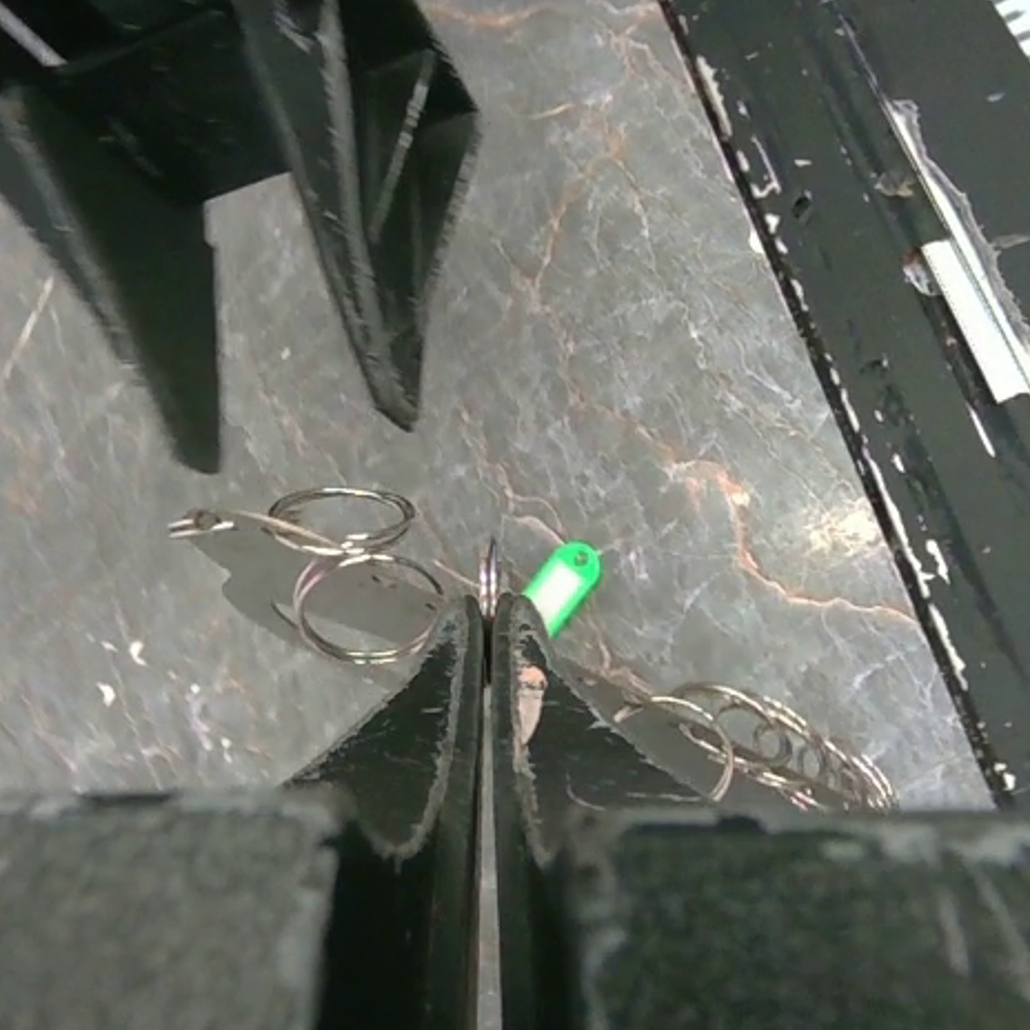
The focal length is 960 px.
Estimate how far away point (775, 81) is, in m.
0.410
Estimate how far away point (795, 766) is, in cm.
33.1
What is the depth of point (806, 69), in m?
0.405
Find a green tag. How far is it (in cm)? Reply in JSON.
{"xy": [562, 580], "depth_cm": 37.9}
